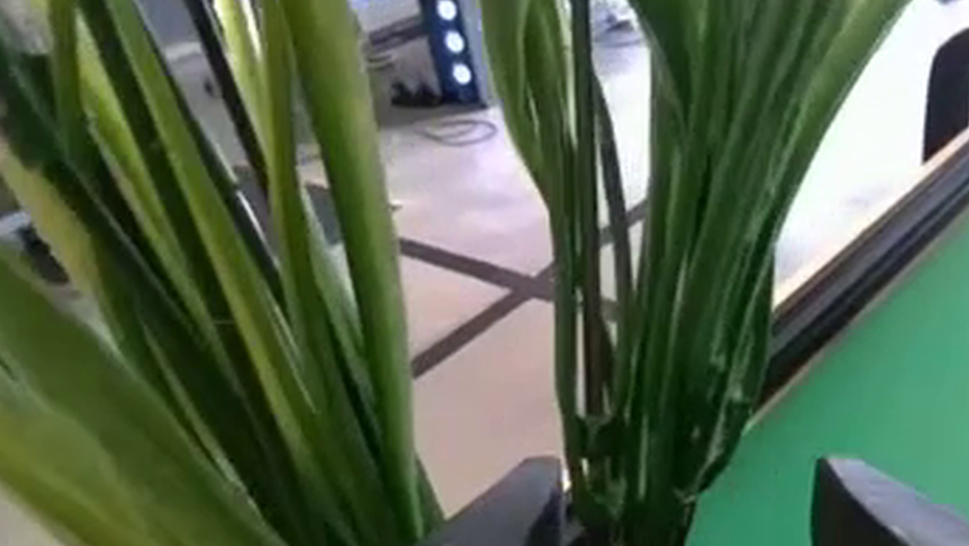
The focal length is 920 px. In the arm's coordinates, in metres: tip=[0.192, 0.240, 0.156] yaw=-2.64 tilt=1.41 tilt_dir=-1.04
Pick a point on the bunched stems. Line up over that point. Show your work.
Bunched stems: pixel (638, 448)
Where the gripper would land: (688, 502)
Gap right in the image ≈ -0.005 m
Gap up in the image ≈ -0.004 m
Image right, in the arm's axes = (cos(yaw), sin(yaw)) = (cos(-2.64), sin(-2.64)) = (-0.877, -0.481)
Image up, in the arm's axes = (-sin(yaw), cos(yaw)) = (0.481, -0.877)
Move = gap right × image right + gap up × image up = -0.005 × (-0.877, -0.481) + (-0.004) × (0.481, -0.877) = (0.002, 0.006) m
Target = tip + move = (0.192, 0.240) + (0.002, 0.006) = (0.194, 0.246) m
Distance to move = √(0.002² + 0.006²) = 0.006 m
Lined up already (within 0.02 m)? 0.006 < 0.02, so yes
